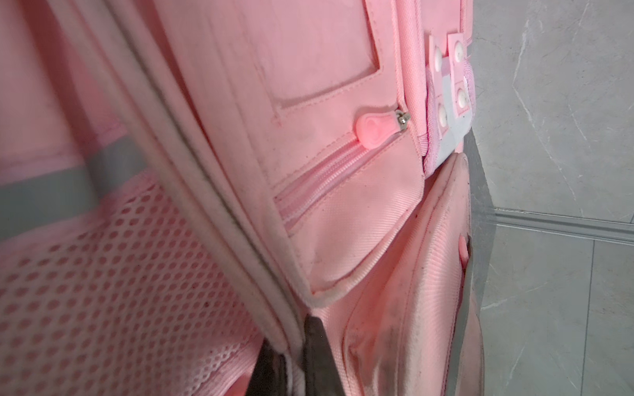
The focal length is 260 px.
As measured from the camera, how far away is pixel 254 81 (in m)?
0.071

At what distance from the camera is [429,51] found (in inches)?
6.33

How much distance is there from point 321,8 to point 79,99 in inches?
3.01

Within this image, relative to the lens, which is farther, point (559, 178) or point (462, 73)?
point (559, 178)

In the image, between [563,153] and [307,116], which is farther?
[563,153]

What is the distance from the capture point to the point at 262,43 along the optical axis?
74 mm

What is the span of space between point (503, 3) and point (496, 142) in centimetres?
26.7

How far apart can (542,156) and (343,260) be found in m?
0.603

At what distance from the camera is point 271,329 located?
0.077m

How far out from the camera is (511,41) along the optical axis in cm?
37.2

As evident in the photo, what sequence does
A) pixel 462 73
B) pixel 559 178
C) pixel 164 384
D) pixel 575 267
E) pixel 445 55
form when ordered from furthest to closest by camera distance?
pixel 575 267, pixel 559 178, pixel 462 73, pixel 445 55, pixel 164 384

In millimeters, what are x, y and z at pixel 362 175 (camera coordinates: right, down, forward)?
(19, -9, 113)

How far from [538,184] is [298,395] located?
72.3 centimetres

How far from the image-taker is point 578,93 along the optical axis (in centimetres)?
40.5

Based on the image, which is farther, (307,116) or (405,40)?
(405,40)

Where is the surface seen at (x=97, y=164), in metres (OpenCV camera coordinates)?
(-0.052, -0.007, 0.058)

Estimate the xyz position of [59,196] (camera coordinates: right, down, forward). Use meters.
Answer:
(-0.056, 0.000, 0.052)

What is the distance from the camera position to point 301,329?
0.079 metres

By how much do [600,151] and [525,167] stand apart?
4.25 inches

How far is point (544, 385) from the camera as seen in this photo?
2.030 feet

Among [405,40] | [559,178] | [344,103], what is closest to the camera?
[344,103]

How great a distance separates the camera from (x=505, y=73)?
1.361 feet

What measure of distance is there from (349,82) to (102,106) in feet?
0.272
